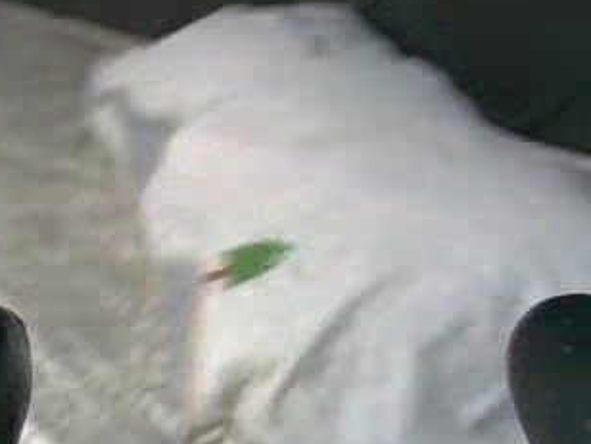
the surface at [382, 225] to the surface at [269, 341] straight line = 11.0cm
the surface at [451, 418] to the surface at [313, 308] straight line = 11.0cm
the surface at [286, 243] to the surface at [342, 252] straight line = 3.8cm
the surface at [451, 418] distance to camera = 48.7cm
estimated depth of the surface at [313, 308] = 48.3cm
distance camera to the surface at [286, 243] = 51.8cm
